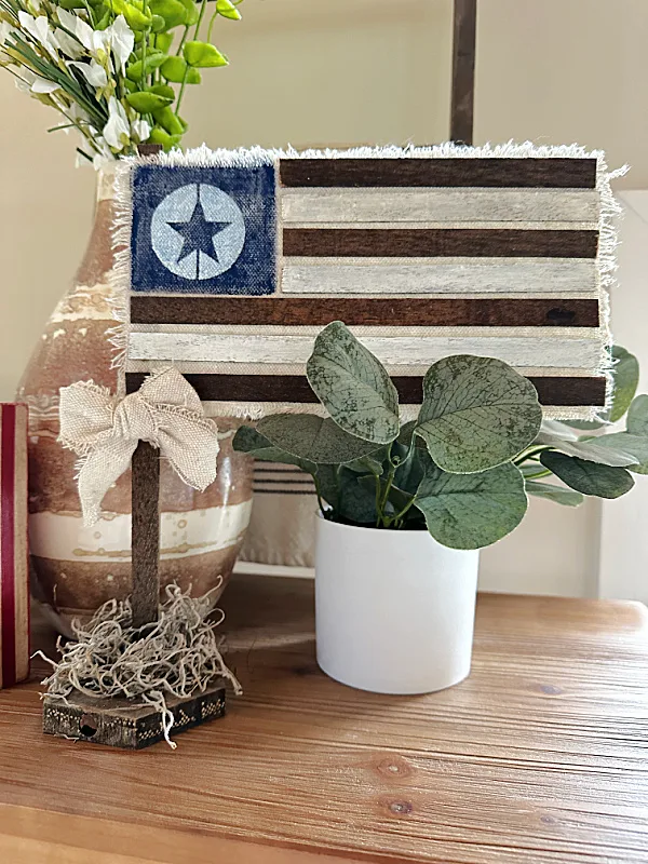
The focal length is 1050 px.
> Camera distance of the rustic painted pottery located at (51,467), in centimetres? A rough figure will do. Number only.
70
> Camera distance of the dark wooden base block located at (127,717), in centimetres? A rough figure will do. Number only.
58
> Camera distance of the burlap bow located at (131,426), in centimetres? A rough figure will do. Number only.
60
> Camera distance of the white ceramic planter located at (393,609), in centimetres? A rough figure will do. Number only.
65
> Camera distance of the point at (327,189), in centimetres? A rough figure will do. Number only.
62
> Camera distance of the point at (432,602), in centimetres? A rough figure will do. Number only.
65
